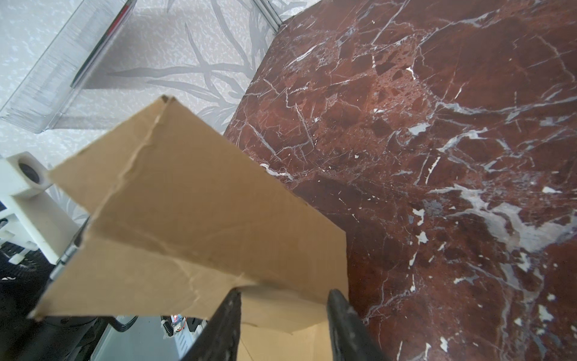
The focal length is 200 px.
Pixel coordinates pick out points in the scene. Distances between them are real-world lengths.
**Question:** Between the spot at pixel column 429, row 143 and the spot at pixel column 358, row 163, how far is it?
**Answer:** around 8.3 centimetres

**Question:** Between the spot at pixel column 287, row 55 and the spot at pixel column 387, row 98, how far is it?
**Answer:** around 37.6 centimetres

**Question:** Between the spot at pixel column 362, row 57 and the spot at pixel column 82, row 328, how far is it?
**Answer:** around 51.0 centimetres

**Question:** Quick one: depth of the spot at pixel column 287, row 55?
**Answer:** around 56.9 centimetres

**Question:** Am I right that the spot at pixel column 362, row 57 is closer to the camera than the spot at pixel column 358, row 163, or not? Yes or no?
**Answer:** no

